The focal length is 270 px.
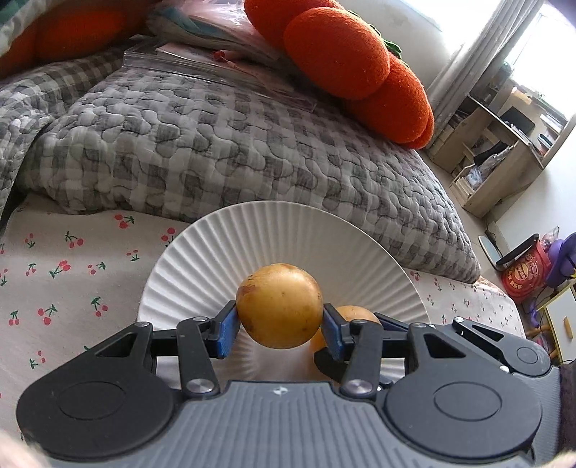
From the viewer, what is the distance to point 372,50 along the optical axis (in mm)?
225

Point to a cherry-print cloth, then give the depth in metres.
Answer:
(64, 288), 0.142 metres

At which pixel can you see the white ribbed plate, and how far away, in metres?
(223, 252), 0.176 metres

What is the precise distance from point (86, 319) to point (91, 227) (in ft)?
0.25

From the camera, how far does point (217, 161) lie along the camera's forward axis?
7.81 inches

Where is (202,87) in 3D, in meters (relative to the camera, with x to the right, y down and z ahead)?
(-0.080, -0.164, 0.234)

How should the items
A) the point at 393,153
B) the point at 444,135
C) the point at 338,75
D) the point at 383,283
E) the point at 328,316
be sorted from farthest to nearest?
the point at 444,135 → the point at 393,153 → the point at 338,75 → the point at 383,283 → the point at 328,316

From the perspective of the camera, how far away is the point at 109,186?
0.18 m

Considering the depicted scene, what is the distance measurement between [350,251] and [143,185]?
0.575 feet

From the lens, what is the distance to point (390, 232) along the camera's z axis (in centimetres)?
26.1

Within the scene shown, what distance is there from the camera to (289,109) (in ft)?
0.90

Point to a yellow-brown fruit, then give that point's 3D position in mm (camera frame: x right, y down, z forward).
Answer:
(280, 310), at (0, 30, 125)

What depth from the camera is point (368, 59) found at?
230 mm

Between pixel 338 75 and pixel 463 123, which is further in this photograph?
pixel 463 123

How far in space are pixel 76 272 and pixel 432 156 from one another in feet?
7.95

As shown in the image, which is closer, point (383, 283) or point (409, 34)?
point (383, 283)

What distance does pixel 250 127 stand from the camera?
21.8 centimetres

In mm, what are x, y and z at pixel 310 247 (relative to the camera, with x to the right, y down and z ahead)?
(24, 1, 211)

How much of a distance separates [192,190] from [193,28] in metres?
0.29

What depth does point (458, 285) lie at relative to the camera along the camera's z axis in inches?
12.37
